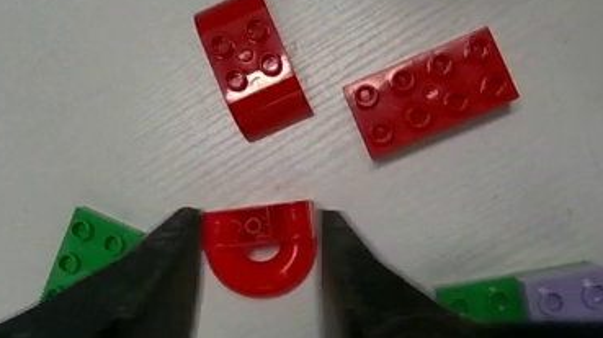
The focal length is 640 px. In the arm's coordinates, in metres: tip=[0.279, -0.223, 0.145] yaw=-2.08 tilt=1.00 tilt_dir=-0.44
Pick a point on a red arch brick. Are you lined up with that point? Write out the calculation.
Red arch brick: at (255, 249)
Spot straight below the gripper: (305, 224)
Offset right in the picture ≈ -0.021 m
Offset up in the picture ≈ -0.011 m
Picture right, in the arm's axes = (cos(yaw), sin(yaw)) = (cos(-2.08), sin(-2.08)) = (-0.487, -0.873)
Picture up, in the arm's axes = (-sin(yaw), cos(yaw)) = (0.873, -0.487)
Move = offset right * picture right + offset up * picture up = -0.021 * (-0.487, -0.873) + (-0.011) * (0.873, -0.487) = (0.001, 0.024) m
Target = tip + move = (0.279, -0.223) + (0.001, 0.024) = (0.280, -0.199) m
Length of the move = sqrt(0.001^2 + 0.024^2) = 0.024 m
Lined up (within 0.02 m)? 0.024 >= 0.02, so no
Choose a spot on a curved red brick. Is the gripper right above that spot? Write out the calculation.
Curved red brick: at (252, 64)
Spot straight below the gripper: (305, 224)
Offset right in the picture ≈ -0.020 m
Offset up in the picture ≈ 0.067 m
Picture right, in the arm's axes = (cos(yaw), sin(yaw)) = (cos(-2.08), sin(-2.08)) = (-0.487, -0.873)
Picture up, in the arm's axes = (-sin(yaw), cos(yaw)) = (0.873, -0.487)
Move = offset right * picture right + offset up * picture up = -0.020 * (-0.487, -0.873) + 0.067 * (0.873, -0.487) = (0.068, -0.015) m
Target = tip + move = (0.279, -0.223) + (0.068, -0.015) = (0.347, -0.238) m
Length of the move = sqrt(0.068^2 + (-0.015)^2) = 0.070 m
Lined up (within 0.02 m)? 0.070 >= 0.02, so no
